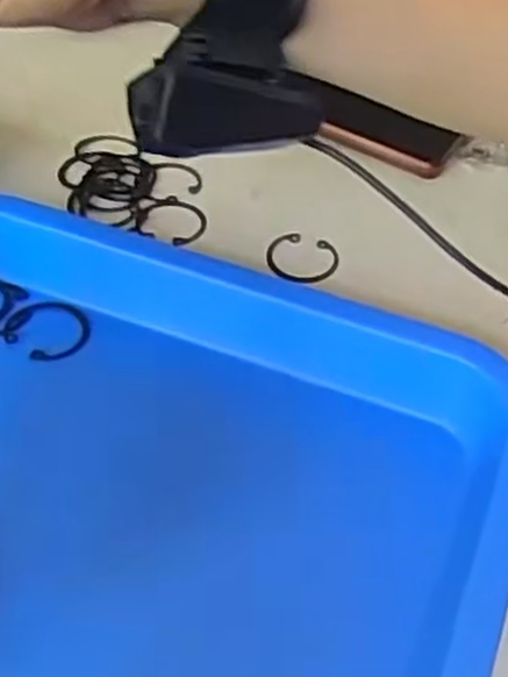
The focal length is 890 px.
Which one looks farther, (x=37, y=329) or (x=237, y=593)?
(x=37, y=329)

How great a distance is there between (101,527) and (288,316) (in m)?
0.12

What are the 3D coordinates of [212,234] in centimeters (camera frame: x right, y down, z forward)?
(-2.1, -5.4, 46.6)

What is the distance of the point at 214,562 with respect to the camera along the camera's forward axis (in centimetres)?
34.4

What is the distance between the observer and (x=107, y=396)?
39.0cm

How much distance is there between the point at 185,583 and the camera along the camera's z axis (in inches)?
13.28

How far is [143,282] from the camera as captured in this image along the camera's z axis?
40.5 centimetres

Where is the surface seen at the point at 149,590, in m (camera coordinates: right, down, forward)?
(-0.038, 0.093, 0.334)

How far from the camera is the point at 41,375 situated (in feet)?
1.28

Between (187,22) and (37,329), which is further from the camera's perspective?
(37,329)

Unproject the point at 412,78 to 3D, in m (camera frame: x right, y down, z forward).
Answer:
(0.064, -0.104, 0.353)

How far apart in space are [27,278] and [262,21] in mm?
173

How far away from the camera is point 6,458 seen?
0.36 metres

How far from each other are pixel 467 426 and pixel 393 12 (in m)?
0.16

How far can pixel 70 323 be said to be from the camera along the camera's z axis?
0.41 metres

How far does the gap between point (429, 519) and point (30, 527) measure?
0.499 feet

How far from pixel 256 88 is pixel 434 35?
72 millimetres

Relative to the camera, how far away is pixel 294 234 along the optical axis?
467mm

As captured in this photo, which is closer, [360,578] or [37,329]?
[360,578]

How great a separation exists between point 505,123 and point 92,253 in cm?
19.1

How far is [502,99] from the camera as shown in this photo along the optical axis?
14.25 inches
